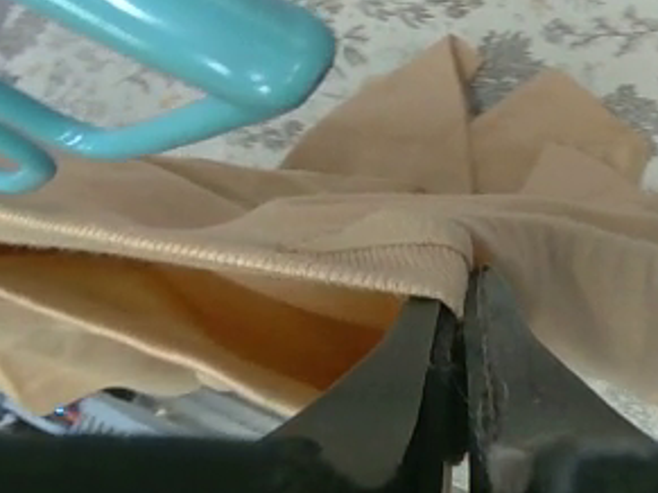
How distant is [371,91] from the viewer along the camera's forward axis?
61.1 cm

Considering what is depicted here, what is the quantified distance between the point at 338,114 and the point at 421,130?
72 millimetres

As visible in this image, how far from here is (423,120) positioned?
0.572 m

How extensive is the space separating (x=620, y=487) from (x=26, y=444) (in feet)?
0.077

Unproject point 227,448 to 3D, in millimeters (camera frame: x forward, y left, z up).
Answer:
(37, 4, -8)

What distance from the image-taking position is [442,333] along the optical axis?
11.4 cm

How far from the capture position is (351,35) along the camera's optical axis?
64.9 centimetres

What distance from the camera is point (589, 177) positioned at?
0.504 metres

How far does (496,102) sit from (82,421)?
0.407 metres

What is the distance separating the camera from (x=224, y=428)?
0.643 m

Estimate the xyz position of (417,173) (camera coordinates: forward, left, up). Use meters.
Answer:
(0.560, -0.057, 0.047)

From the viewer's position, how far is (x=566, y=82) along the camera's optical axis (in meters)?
0.535

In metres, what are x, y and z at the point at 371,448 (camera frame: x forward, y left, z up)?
(0.079, -0.004, -0.018)

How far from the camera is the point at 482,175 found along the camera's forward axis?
548 millimetres

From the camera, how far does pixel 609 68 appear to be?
0.523 metres
